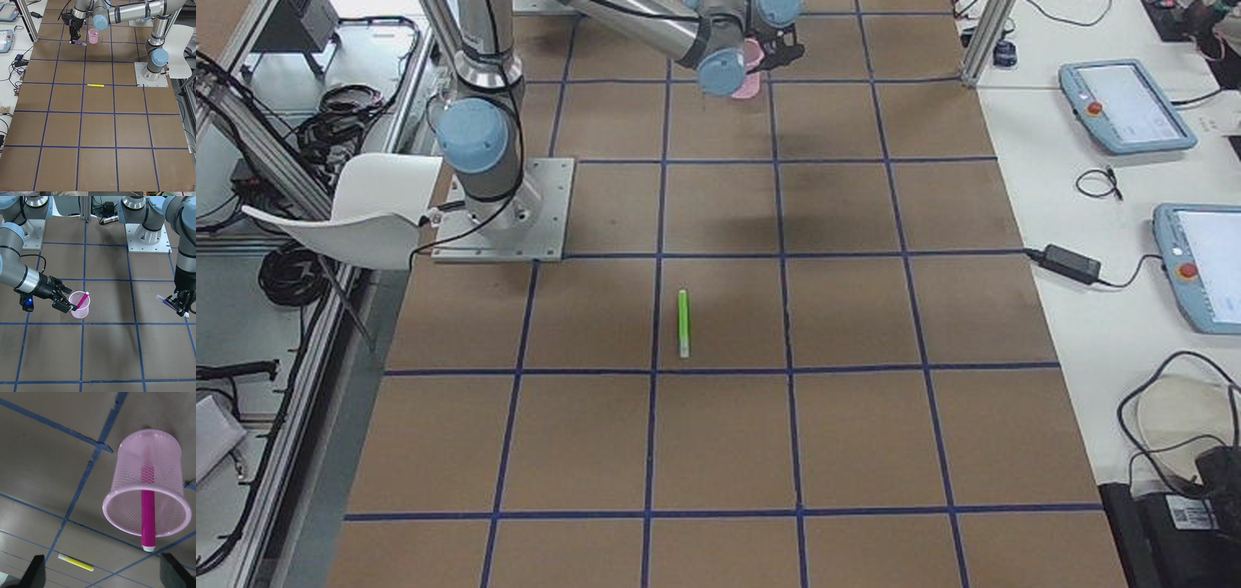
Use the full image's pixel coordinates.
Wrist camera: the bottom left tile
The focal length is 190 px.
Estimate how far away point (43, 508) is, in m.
0.444
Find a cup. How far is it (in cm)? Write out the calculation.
Position in the image: (132, 457)
Edges: (133, 433), (153, 549)
Apparent size = sqrt((153 - 133)^2 + (549 - 433)^2) = 118 px
Physical size: about 14.0 cm
Depth = focal length * physical size / apparent size = 190 * 14.0 / 118 = 22.5 cm
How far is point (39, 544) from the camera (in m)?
0.632
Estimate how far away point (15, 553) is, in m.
0.792
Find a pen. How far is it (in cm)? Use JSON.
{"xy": [147, 514], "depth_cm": 20.8}
